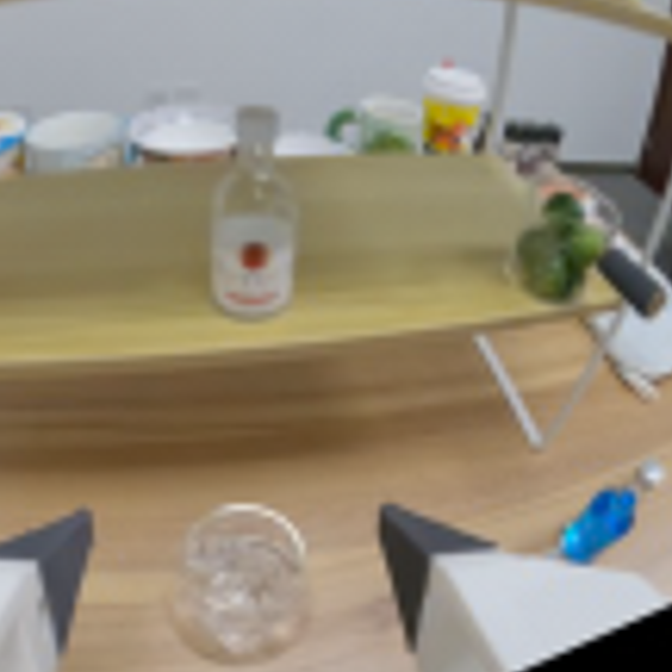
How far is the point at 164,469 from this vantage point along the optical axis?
37.2 centimetres

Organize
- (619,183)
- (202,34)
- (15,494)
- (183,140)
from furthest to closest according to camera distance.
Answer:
(619,183), (202,34), (183,140), (15,494)

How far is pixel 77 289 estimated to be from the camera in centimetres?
26.3

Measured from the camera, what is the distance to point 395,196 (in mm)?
371

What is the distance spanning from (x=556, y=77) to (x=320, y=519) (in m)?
2.555

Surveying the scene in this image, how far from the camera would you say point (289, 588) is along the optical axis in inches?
10.48

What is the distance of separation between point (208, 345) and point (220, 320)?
1.8 cm

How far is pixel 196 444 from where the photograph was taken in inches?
15.45

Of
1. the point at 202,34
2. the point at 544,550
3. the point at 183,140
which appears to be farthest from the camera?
the point at 202,34

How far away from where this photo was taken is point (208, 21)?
1693 mm

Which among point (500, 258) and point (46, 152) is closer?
point (500, 258)

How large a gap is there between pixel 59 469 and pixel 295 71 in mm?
1935

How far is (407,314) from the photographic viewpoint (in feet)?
0.920

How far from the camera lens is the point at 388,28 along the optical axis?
189.3cm

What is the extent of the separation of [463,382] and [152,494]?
0.895ft

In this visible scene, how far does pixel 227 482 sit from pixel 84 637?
15.0cm

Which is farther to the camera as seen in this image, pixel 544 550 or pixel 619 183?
pixel 619 183

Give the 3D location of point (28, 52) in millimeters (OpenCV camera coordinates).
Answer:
(-1091, -1022, 1546)

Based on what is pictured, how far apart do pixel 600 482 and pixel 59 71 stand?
6.734 ft

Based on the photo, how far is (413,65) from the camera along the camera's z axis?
6.681 feet

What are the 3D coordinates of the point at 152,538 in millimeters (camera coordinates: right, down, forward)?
(-115, 139, 332)

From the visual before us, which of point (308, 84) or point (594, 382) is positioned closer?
point (594, 382)

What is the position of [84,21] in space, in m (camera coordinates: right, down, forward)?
(-0.862, -1.114, 1.544)
